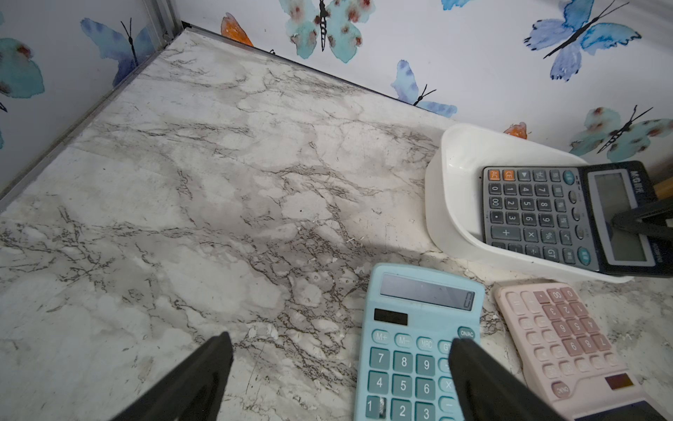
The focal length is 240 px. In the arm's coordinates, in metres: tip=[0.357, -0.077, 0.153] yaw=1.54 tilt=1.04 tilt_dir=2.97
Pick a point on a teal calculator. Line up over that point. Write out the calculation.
Teal calculator: pixel (415, 349)
Spot straight below the gripper: (303, 360)
Offset right in the picture ≈ 0.099 m
Offset up in the picture ≈ 0.008 m
Picture right, in the arm's axes = (cos(yaw), sin(yaw)) = (cos(1.54), sin(1.54)) = (0.031, 1.000)
Picture up, in the arm's axes = (-sin(yaw), cos(yaw)) = (-1.000, 0.031)
Move = offset right × picture right + offset up × picture up = 0.099 × (0.031, 1.000) + 0.008 × (-1.000, 0.031) = (-0.005, 0.099) m
New position = tip + move = (0.357, -0.077) + (-0.005, 0.099) = (0.352, 0.022) m
Distance to move = √((-0.005)² + 0.099²) = 0.099 m
Lined up to begin with (within 0.02 m)? 0.099 ≥ 0.02, so no
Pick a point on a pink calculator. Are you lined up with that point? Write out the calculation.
Pink calculator: pixel (568, 346)
Spot straight below the gripper: (303, 360)
Offset right in the picture ≈ 0.282 m
Offset up in the picture ≈ 0.012 m
Picture right, in the arm's axes = (cos(yaw), sin(yaw)) = (cos(1.54), sin(1.54)) = (0.031, 1.000)
Picture up, in the arm's axes = (-sin(yaw), cos(yaw)) = (-1.000, 0.031)
Move = offset right × picture right + offset up × picture up = 0.282 × (0.031, 1.000) + 0.012 × (-1.000, 0.031) = (-0.003, 0.282) m
New position = tip + move = (0.357, -0.077) + (-0.003, 0.282) = (0.354, 0.205) m
Distance to move = √((-0.003)² + 0.282²) = 0.282 m
Lined up (within 0.02 m)? 0.282 ≥ 0.02, so no
